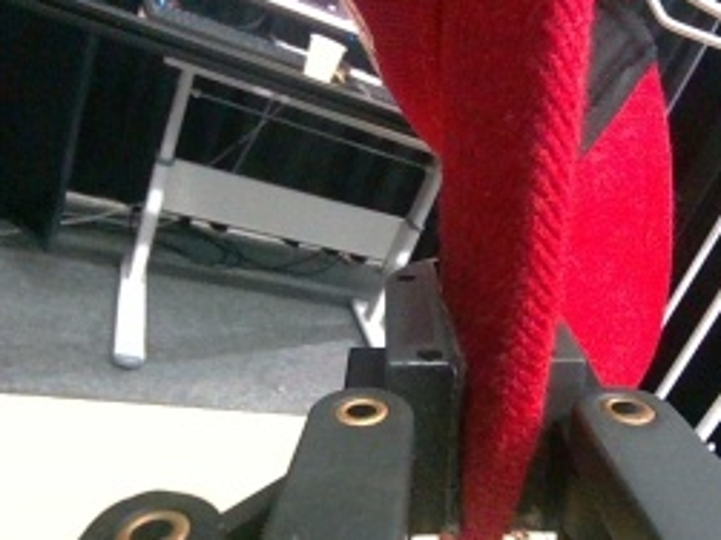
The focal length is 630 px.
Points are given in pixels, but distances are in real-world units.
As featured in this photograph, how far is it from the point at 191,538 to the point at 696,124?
167.0 cm

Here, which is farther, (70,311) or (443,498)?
(70,311)

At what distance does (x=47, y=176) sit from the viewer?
1.57 meters

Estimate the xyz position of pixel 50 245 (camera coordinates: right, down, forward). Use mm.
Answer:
(-806, -62, 1677)

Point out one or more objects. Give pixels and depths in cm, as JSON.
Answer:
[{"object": "red brim", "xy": [524, 236], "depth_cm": 7.3}]

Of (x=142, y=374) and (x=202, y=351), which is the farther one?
(x=202, y=351)

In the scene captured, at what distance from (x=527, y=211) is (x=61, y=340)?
1.59 metres

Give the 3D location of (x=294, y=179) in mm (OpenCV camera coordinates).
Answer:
(-200, -278, 1955)

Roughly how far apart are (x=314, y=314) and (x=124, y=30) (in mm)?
1152

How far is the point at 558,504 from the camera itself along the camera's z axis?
0.08m

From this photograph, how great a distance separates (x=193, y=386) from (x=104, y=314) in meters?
0.32

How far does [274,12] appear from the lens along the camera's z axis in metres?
1.76

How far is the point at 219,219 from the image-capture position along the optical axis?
178.3cm

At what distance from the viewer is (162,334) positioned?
1644 millimetres

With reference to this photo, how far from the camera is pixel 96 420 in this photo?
0.49m

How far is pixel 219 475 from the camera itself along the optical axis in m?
0.48

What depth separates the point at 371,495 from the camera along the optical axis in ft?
0.20

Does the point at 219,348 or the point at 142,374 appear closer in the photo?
the point at 142,374
